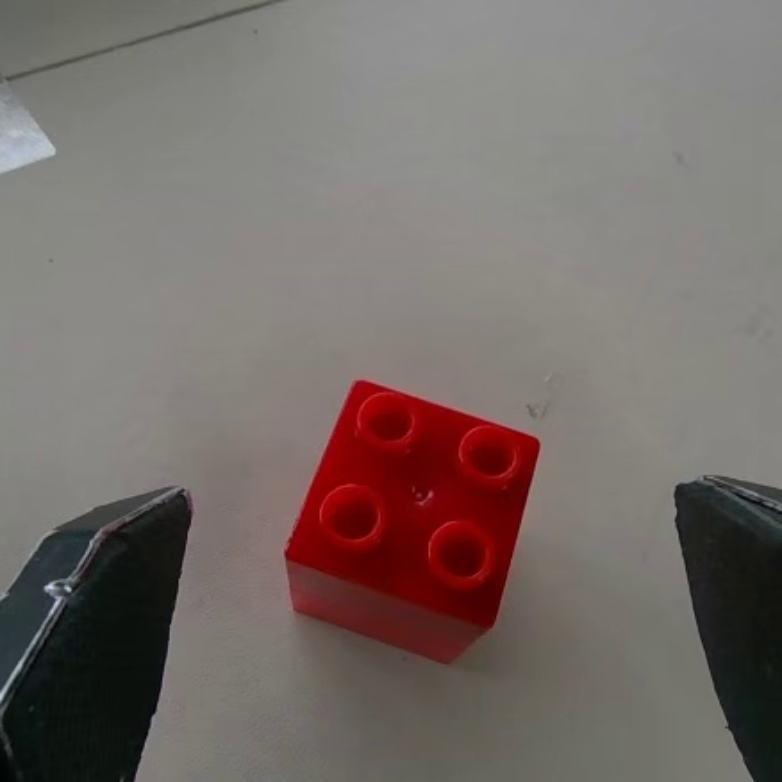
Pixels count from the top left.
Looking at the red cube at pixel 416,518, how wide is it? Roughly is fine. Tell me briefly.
The real width of the red cube at pixel 416,518 is roughly 3 cm.
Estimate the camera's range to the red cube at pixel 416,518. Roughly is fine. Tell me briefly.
The red cube at pixel 416,518 lies at roughly 10 cm from the camera.
